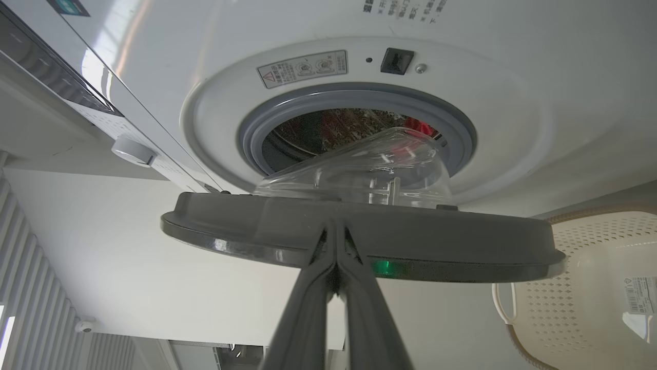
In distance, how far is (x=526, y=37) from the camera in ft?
0.44

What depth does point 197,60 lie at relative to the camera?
0.570 feet

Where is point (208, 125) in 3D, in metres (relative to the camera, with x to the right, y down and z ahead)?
(-0.129, -0.065, 0.279)

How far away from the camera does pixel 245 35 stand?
14.8 centimetres

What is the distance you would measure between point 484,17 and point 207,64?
0.17 meters

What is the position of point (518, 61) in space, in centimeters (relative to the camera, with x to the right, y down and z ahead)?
(12.2, -7.8, 15.6)

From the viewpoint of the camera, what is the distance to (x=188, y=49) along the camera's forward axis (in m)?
0.16

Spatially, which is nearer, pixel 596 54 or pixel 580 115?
pixel 596 54

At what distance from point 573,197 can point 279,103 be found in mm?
448

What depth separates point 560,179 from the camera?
32.2 centimetres

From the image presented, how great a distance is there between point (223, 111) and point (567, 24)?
261 mm

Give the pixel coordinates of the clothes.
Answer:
(418, 125)

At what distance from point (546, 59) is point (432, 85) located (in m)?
0.07

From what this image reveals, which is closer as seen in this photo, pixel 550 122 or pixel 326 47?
pixel 326 47

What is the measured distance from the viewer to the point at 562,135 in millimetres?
230

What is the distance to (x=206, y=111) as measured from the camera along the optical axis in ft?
0.83

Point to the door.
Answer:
[462,246]

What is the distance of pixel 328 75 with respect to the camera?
0.20 meters
